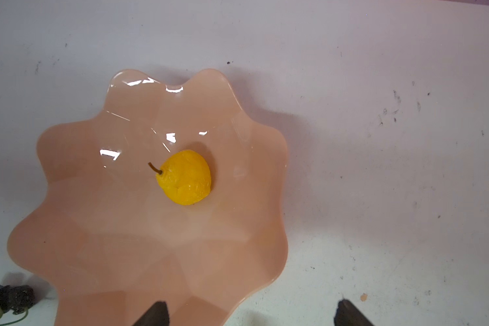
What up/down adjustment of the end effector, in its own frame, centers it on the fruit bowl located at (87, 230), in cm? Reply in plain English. Move the gripper 5.4 cm down.
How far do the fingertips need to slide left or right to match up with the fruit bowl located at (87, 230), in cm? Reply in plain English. 17.2 cm to the left, more or less.
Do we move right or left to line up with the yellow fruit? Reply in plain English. Left.
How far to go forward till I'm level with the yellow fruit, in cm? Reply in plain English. Still 13.7 cm.
